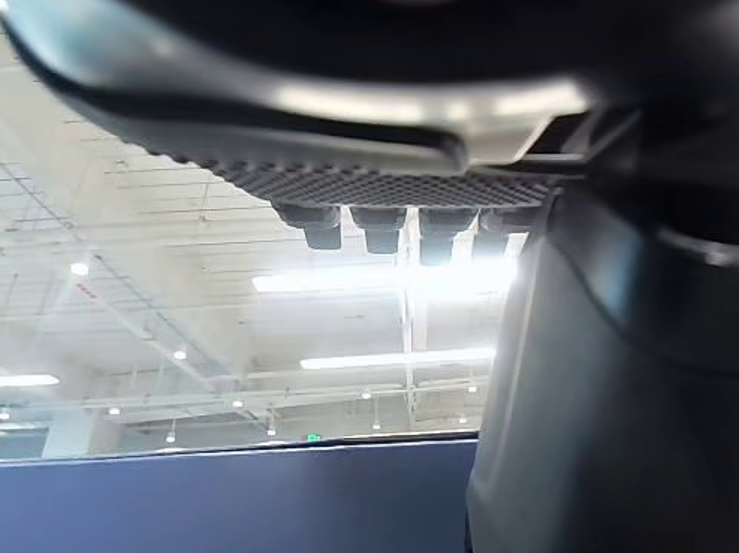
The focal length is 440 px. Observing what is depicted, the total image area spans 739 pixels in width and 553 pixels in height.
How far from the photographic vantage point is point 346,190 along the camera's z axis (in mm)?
76

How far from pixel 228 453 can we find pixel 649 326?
133 millimetres

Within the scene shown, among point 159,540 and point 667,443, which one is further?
point 159,540

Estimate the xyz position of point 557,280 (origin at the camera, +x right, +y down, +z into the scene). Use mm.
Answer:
(23, 0, 53)

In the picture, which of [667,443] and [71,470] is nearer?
[667,443]

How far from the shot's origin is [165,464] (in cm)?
14.2

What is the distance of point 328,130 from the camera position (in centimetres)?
5.4

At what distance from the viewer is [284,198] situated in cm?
8.2

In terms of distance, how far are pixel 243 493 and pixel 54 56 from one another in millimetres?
122

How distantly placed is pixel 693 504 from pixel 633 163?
38 mm

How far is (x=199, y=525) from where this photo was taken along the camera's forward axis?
0.130 meters

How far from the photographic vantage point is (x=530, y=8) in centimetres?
4.1

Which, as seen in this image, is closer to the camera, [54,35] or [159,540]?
[54,35]

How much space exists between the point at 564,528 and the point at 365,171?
53 mm

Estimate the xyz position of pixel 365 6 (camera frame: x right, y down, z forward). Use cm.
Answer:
(0.0, -2.5, 4.3)

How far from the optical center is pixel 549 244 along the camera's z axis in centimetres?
5.5

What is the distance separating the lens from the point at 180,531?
13.0 centimetres

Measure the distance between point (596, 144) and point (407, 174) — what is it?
0.025 m

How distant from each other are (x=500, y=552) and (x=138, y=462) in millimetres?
123

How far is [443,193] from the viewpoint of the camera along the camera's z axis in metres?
0.072

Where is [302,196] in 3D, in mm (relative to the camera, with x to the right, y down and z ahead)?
(-11, -14, 81)
